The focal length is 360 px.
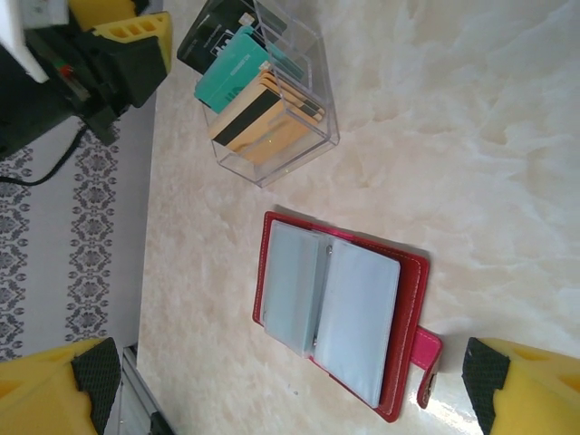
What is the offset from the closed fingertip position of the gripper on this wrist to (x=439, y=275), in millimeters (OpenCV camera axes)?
(83, -5, 105)

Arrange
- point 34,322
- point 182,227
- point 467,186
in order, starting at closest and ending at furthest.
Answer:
point 467,186 < point 182,227 < point 34,322

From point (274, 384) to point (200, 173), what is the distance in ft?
0.879

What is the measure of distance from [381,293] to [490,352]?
13.5cm

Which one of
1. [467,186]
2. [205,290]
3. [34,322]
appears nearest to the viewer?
[467,186]

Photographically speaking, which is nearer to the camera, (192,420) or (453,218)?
(453,218)

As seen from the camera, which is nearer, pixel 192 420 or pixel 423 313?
pixel 423 313

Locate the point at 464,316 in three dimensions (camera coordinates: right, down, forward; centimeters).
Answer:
(9.2, 5.0, 18.6)

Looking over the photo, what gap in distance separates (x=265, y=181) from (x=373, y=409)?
20.6 centimetres

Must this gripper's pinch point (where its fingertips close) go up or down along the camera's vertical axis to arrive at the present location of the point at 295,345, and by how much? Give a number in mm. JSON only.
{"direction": "down", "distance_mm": 61}

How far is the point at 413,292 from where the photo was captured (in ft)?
0.671

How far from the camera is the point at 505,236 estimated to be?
17.2cm

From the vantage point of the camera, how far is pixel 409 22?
0.719 feet

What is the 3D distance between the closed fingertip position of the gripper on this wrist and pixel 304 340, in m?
0.183

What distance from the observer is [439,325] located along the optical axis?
0.646ft

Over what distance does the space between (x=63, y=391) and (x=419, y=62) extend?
0.228 m

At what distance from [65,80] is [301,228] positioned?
18.4cm

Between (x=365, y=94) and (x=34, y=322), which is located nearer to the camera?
(x=365, y=94)

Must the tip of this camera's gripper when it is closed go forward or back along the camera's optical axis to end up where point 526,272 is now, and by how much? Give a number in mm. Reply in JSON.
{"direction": "forward", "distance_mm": 71}

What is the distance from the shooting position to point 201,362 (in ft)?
1.414

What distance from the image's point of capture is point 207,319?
16.63 inches

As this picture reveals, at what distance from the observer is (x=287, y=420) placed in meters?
0.298

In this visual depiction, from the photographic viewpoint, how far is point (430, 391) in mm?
199

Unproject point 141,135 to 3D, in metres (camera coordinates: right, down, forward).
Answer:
(-0.290, -0.168, 0.694)

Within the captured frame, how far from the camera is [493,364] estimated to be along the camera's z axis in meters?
0.081

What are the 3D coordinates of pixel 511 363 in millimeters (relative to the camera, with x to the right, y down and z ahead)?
(47, 30, 75)

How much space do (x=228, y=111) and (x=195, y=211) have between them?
0.209 meters
